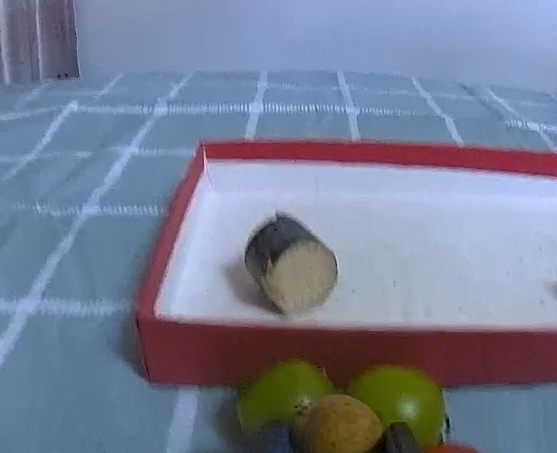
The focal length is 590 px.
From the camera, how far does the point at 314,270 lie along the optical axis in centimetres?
25.9

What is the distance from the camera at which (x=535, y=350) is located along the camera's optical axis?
0.677 ft

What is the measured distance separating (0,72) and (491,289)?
1.219 metres

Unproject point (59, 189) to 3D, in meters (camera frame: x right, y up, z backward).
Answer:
(-0.150, 0.028, -0.387)

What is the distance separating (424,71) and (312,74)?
52.8 centimetres

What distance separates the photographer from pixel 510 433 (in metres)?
0.197

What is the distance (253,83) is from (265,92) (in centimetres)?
3.8

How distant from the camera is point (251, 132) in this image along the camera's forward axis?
1.620 feet

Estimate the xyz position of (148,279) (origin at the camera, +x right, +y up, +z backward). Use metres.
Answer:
(-0.051, -0.020, -0.229)

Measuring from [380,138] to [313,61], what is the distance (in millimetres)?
748

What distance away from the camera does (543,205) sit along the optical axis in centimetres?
36.6

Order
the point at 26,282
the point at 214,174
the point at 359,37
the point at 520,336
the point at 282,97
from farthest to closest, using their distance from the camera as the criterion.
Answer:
1. the point at 359,37
2. the point at 282,97
3. the point at 214,174
4. the point at 26,282
5. the point at 520,336

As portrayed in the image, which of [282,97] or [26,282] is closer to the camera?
[26,282]

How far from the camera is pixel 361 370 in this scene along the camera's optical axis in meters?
0.208

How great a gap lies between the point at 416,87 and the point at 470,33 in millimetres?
523

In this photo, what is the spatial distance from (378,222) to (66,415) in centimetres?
20.5

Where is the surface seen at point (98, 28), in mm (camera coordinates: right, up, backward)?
(-420, 463, -1279)

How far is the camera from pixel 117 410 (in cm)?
20.8

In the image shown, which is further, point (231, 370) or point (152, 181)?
point (152, 181)

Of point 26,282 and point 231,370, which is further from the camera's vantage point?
point 26,282

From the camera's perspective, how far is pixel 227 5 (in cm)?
118.3

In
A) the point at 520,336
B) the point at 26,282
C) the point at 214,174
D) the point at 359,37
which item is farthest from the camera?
the point at 359,37

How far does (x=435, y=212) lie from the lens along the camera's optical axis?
13.81 inches
